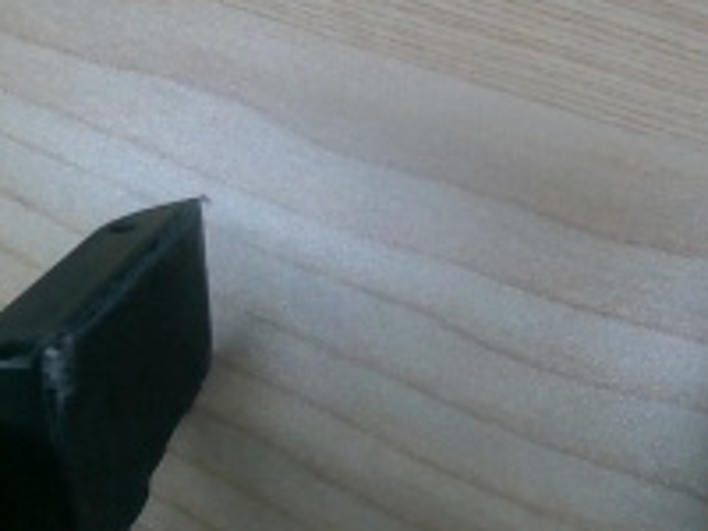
[request] What distance is pixel column 86, row 224 from the camera at (m)? Reply in plain English.
[reply] From the lens, pixel column 86, row 224 is about 0.117 m away.
[request] Looking at this photo, would you say pixel column 589, row 1 is nearer to the camera than pixel column 129, row 490?
[reply] No
[request] Is the camera more than 0.17 m away from pixel column 93, row 444?
[reply] No
[request] Give the 3D distance separating pixel column 589, row 1 and pixel column 338, row 288. (in m) Reply in plain English.
[reply] The real-world distance between pixel column 589, row 1 and pixel column 338, row 288 is approximately 0.067 m.
